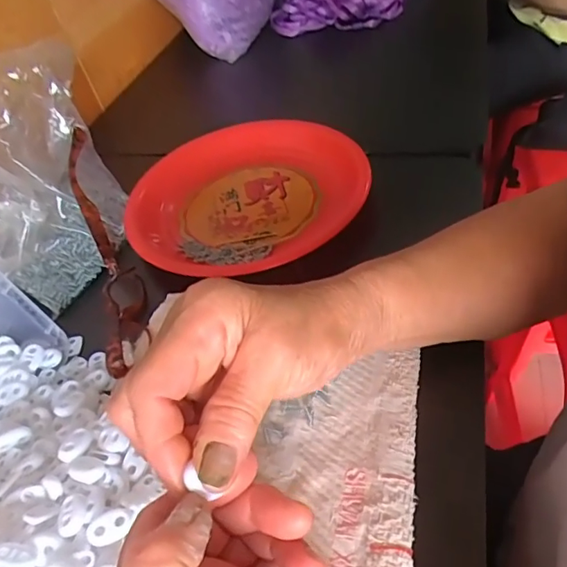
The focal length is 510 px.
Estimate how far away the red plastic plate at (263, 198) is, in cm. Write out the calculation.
Opposite edges: (124, 232), (372, 171)
True span ~ 24.4 cm
Span in the image = sqrt((372 - 124)**2 + (232 - 171)**2) = 255 px
Distance from the camera = focal length * true span / span in the image = 510 * 24.4 / 255 = 48.8 cm
